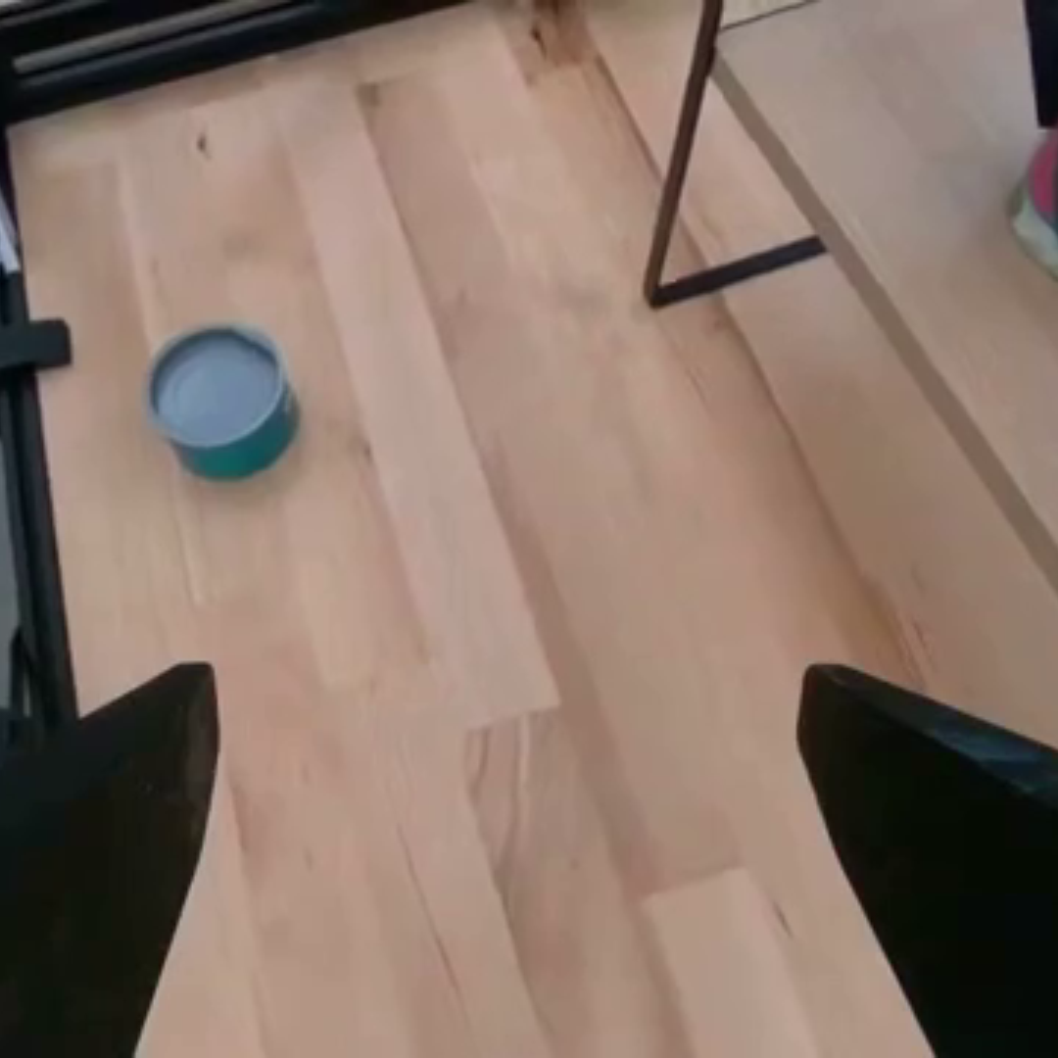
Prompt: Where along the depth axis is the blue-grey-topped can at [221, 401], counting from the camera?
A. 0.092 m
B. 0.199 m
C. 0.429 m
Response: C.

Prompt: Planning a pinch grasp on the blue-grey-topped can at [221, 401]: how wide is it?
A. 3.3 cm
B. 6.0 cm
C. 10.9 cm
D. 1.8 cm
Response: B.

